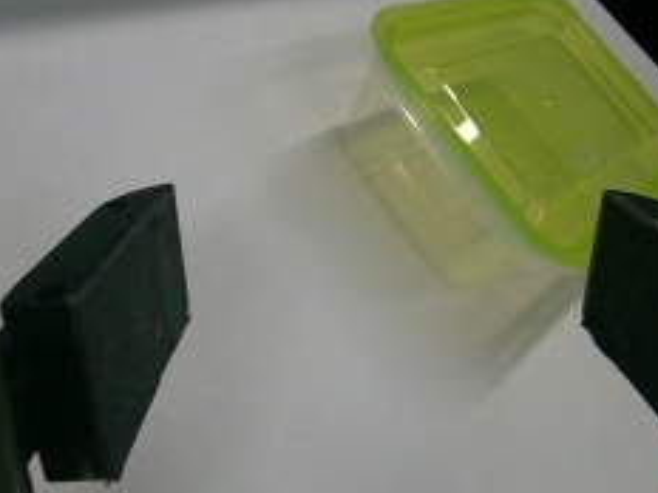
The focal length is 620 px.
Which of these two is further from the camera: point x=245, y=182, point x=26, y=293? Answer in JSON. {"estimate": "point x=245, y=182"}
Which of these two is further from the camera: point x=285, y=211, point x=313, y=400? Answer in JSON. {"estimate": "point x=285, y=211"}
is point x=197, y=140 closer than 16 cm to the camera
Answer in JSON. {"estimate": false}
Guess how far point x=304, y=239 is from the lens. [cm] Answer in JSON. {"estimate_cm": 21.0}
Would you say point x=43, y=9 sits under 11 cm away from the camera? Answer in JSON. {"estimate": false}
